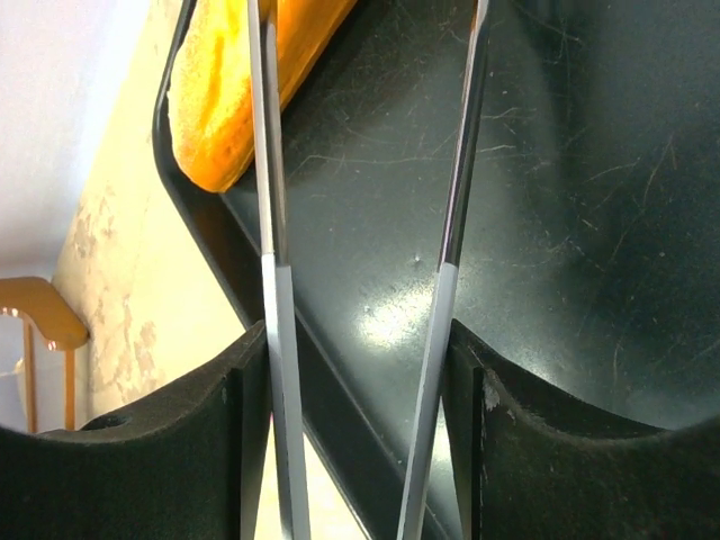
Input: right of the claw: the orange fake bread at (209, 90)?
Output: No
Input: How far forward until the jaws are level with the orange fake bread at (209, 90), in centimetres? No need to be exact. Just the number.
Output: 13
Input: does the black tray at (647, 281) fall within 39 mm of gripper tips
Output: No
